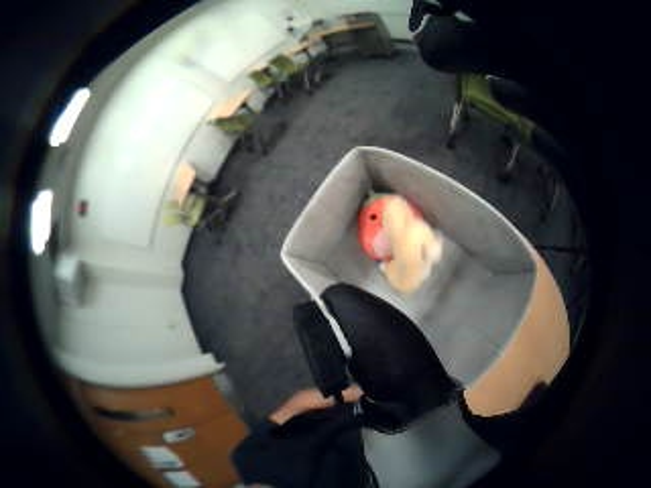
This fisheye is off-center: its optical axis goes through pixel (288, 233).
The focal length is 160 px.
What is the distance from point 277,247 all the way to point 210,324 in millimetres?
1653

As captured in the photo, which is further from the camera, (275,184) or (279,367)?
(275,184)

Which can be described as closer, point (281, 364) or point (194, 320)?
point (281, 364)

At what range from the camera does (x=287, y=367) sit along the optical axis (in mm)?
1211

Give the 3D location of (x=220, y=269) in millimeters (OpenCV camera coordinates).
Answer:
(-936, 491, 2016)

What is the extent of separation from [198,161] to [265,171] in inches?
52.42

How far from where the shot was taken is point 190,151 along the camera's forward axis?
2.09 metres

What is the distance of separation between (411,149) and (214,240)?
2606mm

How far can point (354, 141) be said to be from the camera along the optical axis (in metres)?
1.30

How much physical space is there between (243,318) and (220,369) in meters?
1.10

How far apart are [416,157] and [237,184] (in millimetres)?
2188

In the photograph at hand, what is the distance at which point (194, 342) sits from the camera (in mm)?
2177

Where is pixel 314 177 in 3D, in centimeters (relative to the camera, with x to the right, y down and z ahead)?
(24.1, -54.3, 147.5)

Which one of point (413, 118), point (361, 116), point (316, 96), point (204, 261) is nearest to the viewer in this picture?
point (413, 118)

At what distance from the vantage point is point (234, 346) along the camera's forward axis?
162.2 cm

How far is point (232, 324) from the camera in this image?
5.583 feet

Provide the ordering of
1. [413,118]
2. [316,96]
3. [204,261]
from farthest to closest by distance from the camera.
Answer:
1. [204,261]
2. [316,96]
3. [413,118]

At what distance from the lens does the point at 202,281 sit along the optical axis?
2245 mm

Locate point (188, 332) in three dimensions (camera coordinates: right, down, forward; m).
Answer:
(-1.858, 1.824, 2.258)

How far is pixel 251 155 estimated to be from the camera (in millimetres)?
2190

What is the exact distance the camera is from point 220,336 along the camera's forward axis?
1795 millimetres

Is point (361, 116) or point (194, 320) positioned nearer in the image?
point (361, 116)

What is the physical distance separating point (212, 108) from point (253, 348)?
345.7 centimetres
